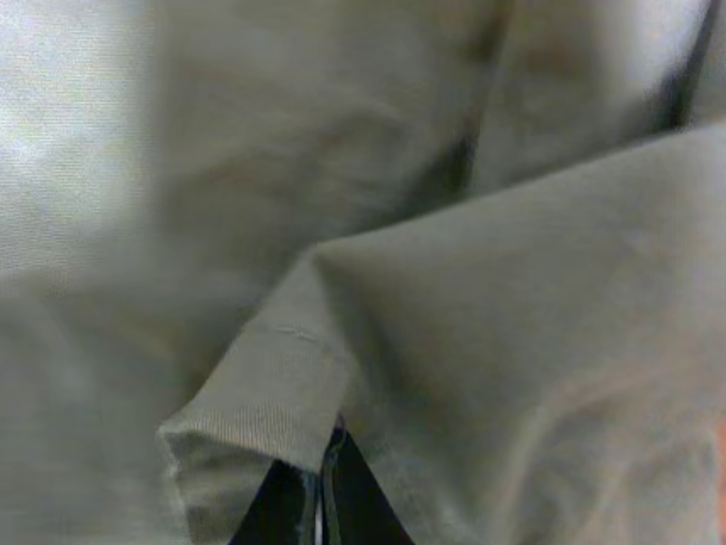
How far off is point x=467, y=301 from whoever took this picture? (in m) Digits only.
0.108
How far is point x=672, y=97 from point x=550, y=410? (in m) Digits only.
0.083
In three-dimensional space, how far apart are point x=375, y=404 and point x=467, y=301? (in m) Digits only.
0.027
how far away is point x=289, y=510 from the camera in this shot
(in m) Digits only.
0.065
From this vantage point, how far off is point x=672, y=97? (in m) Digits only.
0.142
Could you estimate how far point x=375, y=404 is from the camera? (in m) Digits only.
0.107
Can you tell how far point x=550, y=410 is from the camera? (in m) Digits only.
0.126
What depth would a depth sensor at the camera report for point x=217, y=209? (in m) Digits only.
0.091
